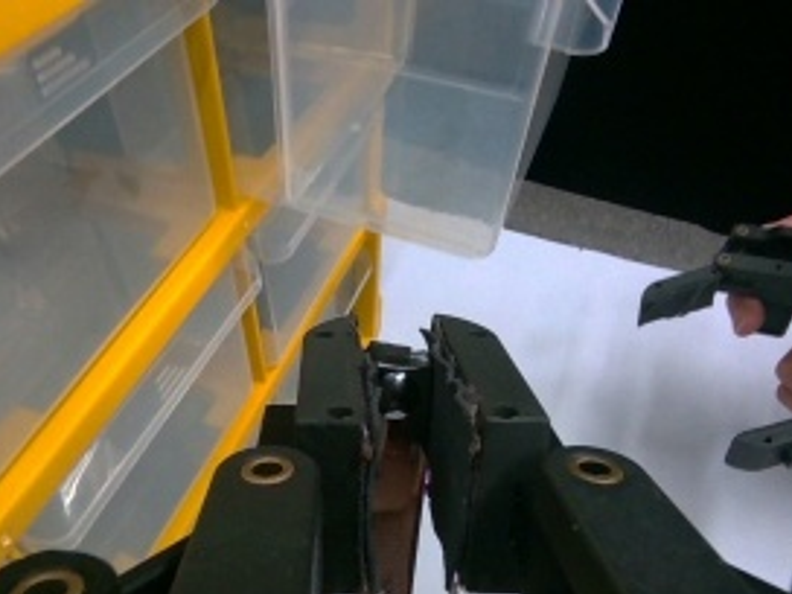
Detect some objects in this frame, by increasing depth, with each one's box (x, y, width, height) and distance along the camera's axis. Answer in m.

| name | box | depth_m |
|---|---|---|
| clear plastic drawer | [268, 0, 352, 253] | 0.170 |
| clear plastic drawer | [26, 259, 233, 312] | 0.200 |

